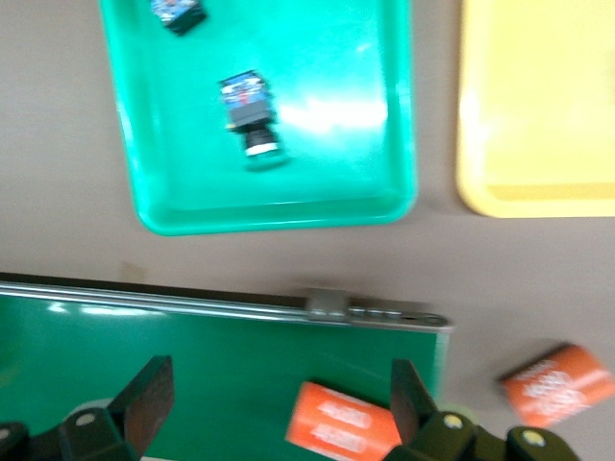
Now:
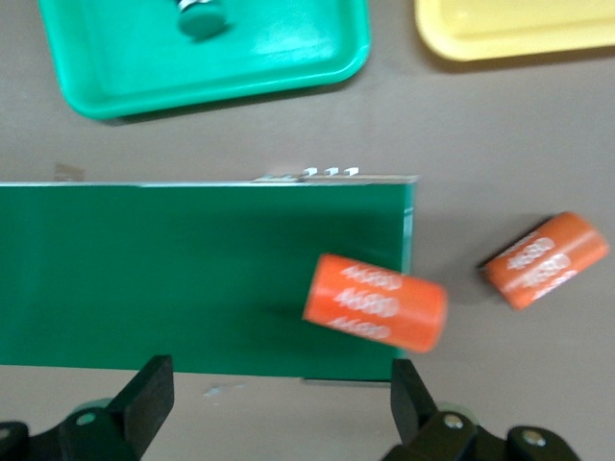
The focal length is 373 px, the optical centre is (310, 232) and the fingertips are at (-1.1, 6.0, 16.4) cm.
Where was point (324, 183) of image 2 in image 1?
[367, 327]
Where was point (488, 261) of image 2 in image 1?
[507, 378]
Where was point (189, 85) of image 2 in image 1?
[248, 213]
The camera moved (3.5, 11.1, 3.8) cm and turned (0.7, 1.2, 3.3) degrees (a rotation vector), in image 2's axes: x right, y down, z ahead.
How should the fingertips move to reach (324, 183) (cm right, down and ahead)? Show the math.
Same point in image 1: (367, 327)
Lens distortion: small
Corrected for the turn = (367, 327) rotated by (-0.7, -1.2, -3.3) degrees = (365, 328)
Shift in y = 328 - 183 = 145 px
Pixels from centre = 328 - 232 = 96 px
Depth = (focal length * move down - pixels from centre * move ahead) / shift = (373 * 11.1 - 96 * 3.8) / 145 = (4140.3 - 364.8) / 145 = 3775.5 / 145 = 26.0 cm
Right of the camera = (x - centre x) * depth / focal length = (324 - 310) * 26.0 / 373 = 1.0 cm
Down from the camera = (y - centre y) * depth / focal length = (183 - 232) * 26.0 / 373 = -3.4 cm
From the fingertips = (right, down, depth) - fingertips = (1.0, -3.4, 26.0) - (-1.1, 6.0, 16.4) = (2.1, -9.4, 9.6) cm
Between the fingers? no
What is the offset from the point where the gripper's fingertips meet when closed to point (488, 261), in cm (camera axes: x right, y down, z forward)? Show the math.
Same point in image 1: (507, 378)
Lens distortion: small
Corrected for the turn = (507, 378) rotated by (-0.7, -1.2, -3.3) degrees = (506, 370)
Shift in y = 370 - 261 = 109 px
Pixels from centre = 370 - 232 = 138 px
Depth = (focal length * move down - pixels from centre * move ahead) / shift = (373 * 11.1 - 138 * 3.8) / 109 = (4140.3 - 524.4) / 109 = 3615.9 / 109 = 33.2 cm
Right of the camera ~ 16.0 cm
Down from the camera ~ 2.7 cm
From the fingertips = (right, down, depth) - fingertips = (16.0, 2.7, 33.2) - (-1.1, 6.0, 16.4) = (17.1, -3.3, 16.8) cm
Between the fingers? no
